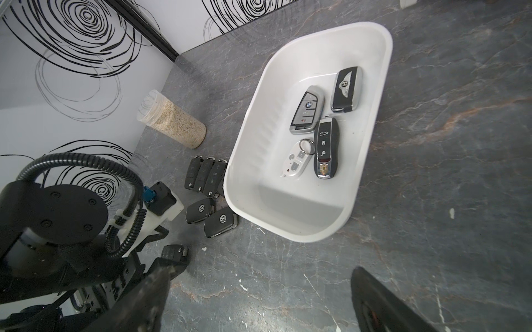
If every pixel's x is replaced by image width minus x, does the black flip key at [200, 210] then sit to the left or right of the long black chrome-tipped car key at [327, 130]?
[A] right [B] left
A
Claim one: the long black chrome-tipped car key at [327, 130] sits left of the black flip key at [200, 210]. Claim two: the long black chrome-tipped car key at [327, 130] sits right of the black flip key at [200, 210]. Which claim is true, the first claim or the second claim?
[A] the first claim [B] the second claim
B
